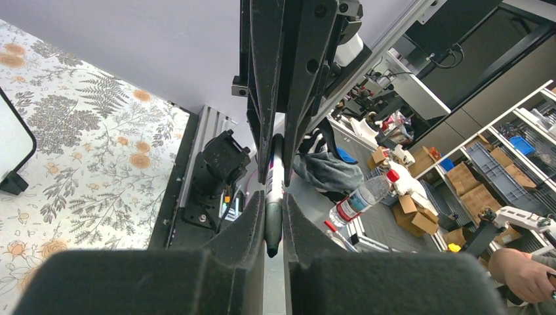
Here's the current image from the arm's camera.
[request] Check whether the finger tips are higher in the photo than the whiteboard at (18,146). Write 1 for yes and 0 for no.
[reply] 0.
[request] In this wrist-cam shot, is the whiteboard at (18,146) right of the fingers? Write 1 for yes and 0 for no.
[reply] 0
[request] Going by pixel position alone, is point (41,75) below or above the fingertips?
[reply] In the picture, point (41,75) is above the fingertips.
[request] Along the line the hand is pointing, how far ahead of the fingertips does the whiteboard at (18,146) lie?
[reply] Something like 18.6 centimeters.
